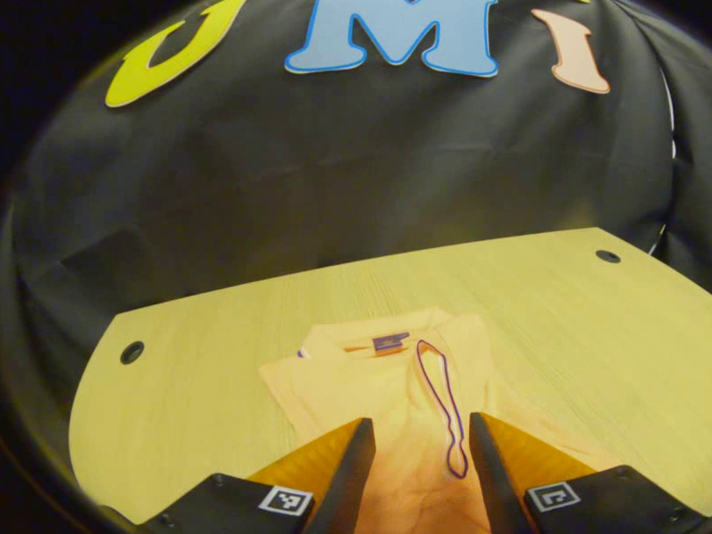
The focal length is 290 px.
Of the wooden table at (651,341) and point (409,156), which has the smaller depth?
Options: point (409,156) | the wooden table at (651,341)
-> the wooden table at (651,341)
Of point (412,364) and point (313,474), which has the smaller depth?
Options: point (313,474) | point (412,364)
-> point (313,474)
Of point (280,417) and point (459,239), which has the smaller depth?
Options: point (459,239) | point (280,417)
-> point (280,417)
Of point (280,418) and point (346,333), which has the smaller depth?
Options: point (280,418) | point (346,333)
-> point (280,418)
How far into the scene is the pale orange shirt at (381,387), counting from the camera?
Options: 5.5 centimeters | 23.0 centimeters | 14.3 centimeters | 8.9 centimeters
-> 23.0 centimeters
How far is it from the pale orange shirt at (381,387) over to the wooden table at (651,341)?
Options: 11.6 centimeters | 33.3 centimeters | 19.6 centimeters
-> 33.3 centimeters
If you stretched a string from point (409,156) straight to point (280,418), how long would it be?
Options: 43.9 centimeters | 21.7 centimeters | 180.1 centimeters | 88.9 centimeters
-> 43.9 centimeters
